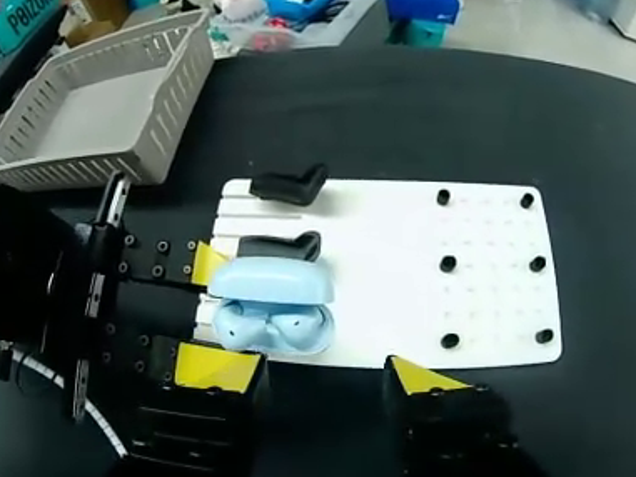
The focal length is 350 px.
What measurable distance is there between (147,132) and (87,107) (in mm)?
273

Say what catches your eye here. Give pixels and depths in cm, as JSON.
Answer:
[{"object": "white stand board", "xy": [486, 234], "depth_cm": 27.3}, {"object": "black stand", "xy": [289, 184], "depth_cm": 28.5}]

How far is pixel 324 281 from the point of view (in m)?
0.127

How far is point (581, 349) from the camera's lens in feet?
0.743

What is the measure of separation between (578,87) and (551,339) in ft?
1.141

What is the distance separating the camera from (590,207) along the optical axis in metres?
0.276

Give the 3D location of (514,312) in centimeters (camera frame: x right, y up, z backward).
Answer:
(15.5, -6.0, -24.3)

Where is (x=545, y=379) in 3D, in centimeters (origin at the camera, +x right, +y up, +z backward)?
(18.1, -11.6, -22.4)

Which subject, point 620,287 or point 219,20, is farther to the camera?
point 219,20

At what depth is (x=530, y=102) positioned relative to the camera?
33.8 cm

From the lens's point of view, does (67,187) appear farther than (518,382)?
Yes

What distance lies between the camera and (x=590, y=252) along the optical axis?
0.258m

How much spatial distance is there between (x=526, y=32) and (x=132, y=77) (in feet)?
6.768

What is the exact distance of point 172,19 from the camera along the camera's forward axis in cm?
38.0

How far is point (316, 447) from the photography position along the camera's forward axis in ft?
0.758

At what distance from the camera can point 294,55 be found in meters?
0.415

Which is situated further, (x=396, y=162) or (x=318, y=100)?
(x=318, y=100)

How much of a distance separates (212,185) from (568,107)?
0.426m
